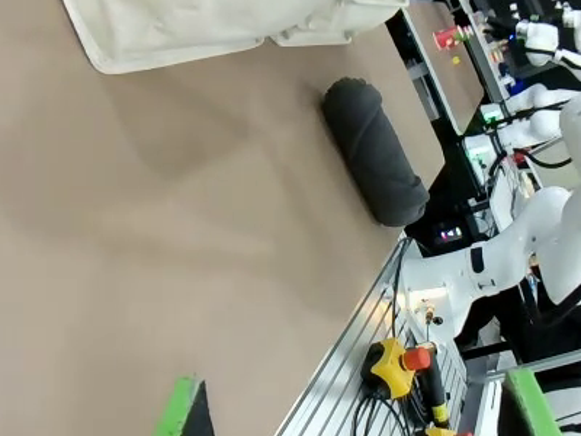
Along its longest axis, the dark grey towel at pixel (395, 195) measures 8.3 inches.
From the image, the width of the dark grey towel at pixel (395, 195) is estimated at 3.0 inches.
